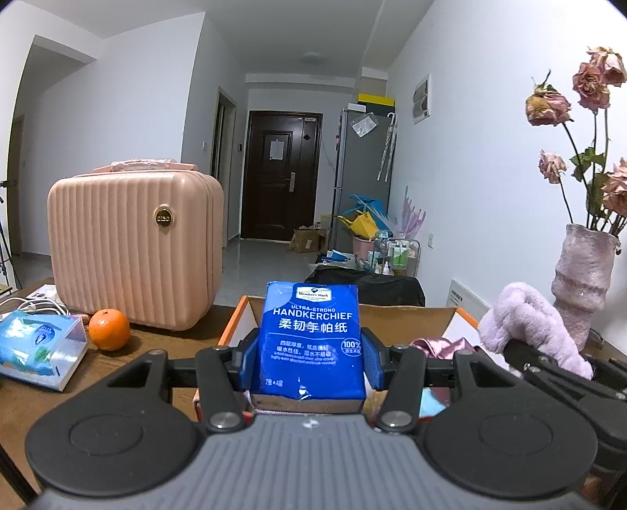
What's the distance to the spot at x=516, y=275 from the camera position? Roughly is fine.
89cm

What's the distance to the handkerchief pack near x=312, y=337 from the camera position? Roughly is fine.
14cm

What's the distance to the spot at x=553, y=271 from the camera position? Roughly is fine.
68cm

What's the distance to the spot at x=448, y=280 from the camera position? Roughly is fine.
147cm

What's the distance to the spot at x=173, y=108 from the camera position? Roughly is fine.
222cm

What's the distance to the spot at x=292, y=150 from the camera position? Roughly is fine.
447cm

